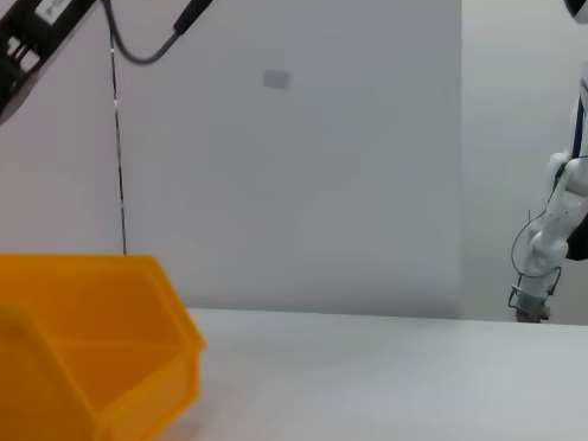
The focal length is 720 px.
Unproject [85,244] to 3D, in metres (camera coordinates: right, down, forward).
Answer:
(-0.250, 0.029, 0.882)

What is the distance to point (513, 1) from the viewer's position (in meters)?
2.41

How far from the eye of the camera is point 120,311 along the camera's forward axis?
0.49 m

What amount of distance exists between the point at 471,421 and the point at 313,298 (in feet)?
1.11

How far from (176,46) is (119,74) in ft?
0.26

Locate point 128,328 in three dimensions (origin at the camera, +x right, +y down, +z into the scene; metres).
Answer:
(-0.111, 0.073, 0.492)

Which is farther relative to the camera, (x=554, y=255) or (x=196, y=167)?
(x=554, y=255)

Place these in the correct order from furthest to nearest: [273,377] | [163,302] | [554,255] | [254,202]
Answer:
[554,255], [254,202], [273,377], [163,302]

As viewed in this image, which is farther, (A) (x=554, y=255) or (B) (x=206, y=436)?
(A) (x=554, y=255)

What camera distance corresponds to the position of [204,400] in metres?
0.56

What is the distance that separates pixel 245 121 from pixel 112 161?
17.1 cm

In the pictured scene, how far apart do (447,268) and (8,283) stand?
1.479ft

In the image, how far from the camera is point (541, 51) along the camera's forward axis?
240.1cm

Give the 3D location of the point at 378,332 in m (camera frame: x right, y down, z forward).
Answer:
(0.084, 0.111, 0.715)

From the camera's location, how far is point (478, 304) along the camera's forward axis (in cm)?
257.7

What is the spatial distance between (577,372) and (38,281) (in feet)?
1.39

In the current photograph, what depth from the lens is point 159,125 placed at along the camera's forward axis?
84.8cm

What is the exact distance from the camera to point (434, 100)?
2.508ft

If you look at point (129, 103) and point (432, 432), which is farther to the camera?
point (129, 103)

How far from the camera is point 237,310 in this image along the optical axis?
0.82 metres

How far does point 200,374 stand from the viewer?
617 millimetres

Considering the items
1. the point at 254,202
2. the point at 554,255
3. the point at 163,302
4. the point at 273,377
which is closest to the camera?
the point at 163,302

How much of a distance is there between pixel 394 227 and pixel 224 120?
22.8cm
